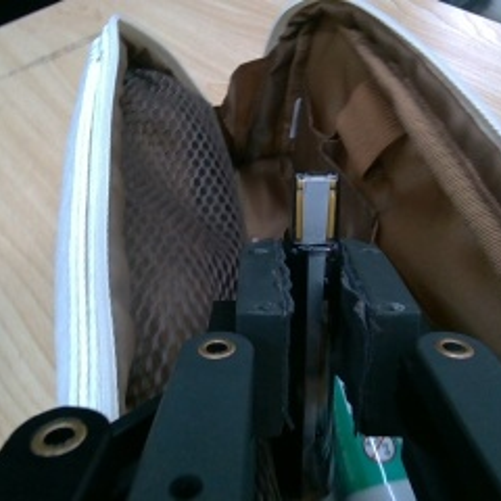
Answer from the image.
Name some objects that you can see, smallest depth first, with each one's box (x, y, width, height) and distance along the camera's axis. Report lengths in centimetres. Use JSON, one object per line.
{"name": "black plastic object", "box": [127, 332, 130, 169], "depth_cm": 6.5}
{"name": "black plastic object", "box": [336, 240, 92, 196], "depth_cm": 9.1}
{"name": "black plastic object", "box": [236, 240, 58, 196], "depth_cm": 9.6}

